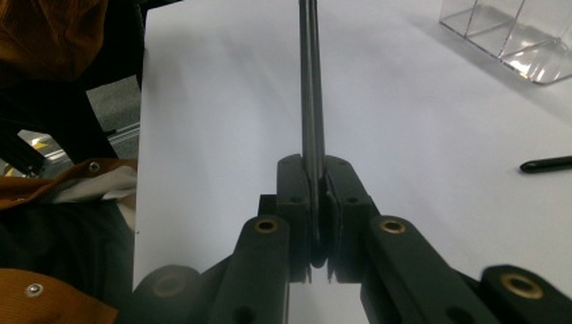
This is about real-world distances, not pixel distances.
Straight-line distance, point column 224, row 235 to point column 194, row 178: 58 mm.
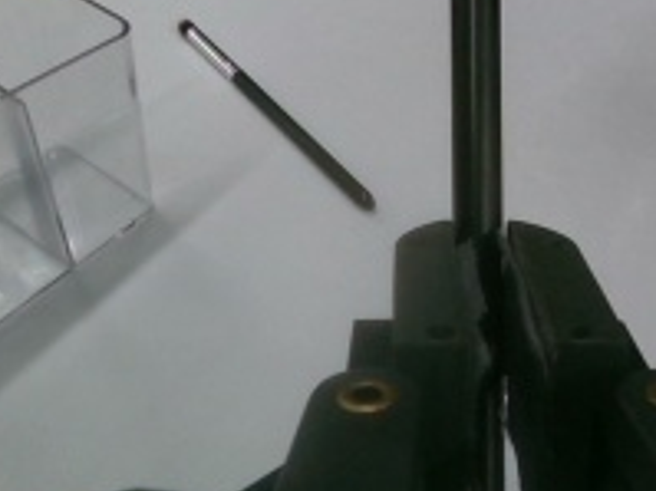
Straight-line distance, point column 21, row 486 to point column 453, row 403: 190 mm.
